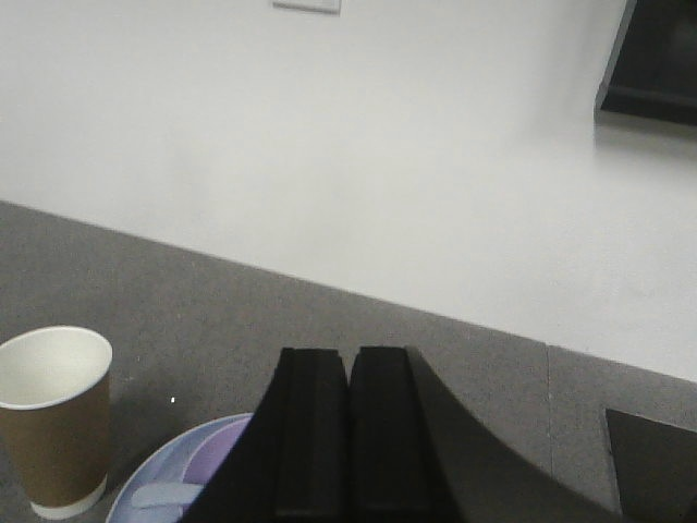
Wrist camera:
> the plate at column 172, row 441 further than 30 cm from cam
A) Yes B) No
A
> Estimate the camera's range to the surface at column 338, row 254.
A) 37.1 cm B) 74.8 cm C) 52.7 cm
B
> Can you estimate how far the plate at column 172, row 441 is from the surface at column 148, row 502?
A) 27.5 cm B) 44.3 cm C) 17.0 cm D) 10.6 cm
D
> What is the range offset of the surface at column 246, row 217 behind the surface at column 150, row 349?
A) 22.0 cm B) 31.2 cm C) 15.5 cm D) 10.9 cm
C
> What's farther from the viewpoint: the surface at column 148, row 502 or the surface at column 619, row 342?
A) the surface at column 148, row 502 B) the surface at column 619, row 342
B
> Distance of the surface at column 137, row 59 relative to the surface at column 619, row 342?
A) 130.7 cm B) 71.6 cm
B
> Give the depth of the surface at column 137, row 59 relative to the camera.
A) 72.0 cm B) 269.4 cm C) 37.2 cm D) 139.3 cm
A
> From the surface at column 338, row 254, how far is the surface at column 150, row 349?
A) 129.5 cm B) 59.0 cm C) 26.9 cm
C
